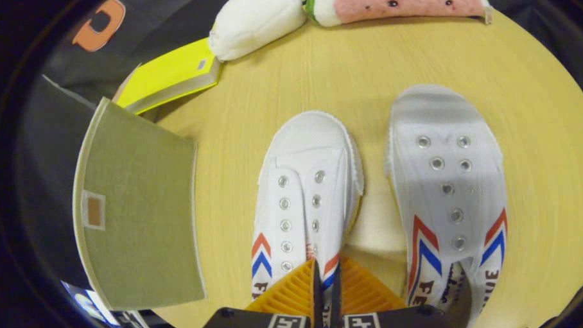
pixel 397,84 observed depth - 18 cm
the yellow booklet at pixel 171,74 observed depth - 32 cm
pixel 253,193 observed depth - 21 cm
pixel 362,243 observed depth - 15 cm
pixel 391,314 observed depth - 5 cm
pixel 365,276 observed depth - 10 cm
